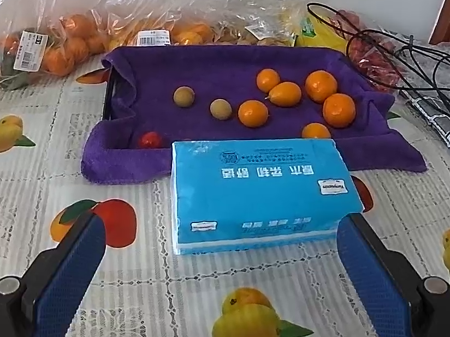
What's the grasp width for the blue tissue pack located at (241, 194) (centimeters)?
9.3 centimeters
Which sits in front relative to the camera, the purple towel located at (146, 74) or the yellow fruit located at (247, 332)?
the yellow fruit
